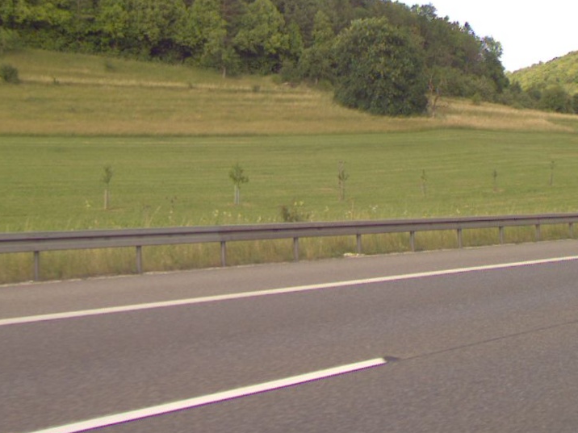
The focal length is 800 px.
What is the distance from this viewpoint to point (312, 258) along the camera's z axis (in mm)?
15991

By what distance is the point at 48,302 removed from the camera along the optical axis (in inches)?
384

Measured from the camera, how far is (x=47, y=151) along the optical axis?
2898 inches

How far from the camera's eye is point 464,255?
17.3m

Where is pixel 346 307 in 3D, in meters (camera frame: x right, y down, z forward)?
(0.68, 1.06, 9.83)

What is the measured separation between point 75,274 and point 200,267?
2216mm

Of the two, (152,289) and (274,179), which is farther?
(274,179)

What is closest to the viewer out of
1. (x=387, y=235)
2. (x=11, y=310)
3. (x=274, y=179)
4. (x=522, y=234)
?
(x=11, y=310)

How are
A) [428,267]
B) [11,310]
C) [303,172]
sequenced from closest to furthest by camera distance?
[11,310] < [428,267] < [303,172]

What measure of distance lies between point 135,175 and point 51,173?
6902 millimetres

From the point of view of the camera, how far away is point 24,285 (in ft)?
37.3

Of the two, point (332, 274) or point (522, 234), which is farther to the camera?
point (522, 234)

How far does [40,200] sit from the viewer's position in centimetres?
4624

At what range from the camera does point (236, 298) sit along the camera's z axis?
10320 millimetres

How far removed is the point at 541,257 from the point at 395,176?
6170cm

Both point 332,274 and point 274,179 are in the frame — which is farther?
point 274,179

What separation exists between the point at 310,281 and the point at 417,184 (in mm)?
62518

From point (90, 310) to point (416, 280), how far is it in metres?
5.55

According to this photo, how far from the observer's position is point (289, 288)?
11463 millimetres

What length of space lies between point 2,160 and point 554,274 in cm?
5940

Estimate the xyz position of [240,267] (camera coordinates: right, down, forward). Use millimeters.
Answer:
(-869, 865, 14250)

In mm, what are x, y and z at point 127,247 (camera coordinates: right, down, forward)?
(-3226, 599, 15810)

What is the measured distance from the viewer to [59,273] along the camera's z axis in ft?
45.8
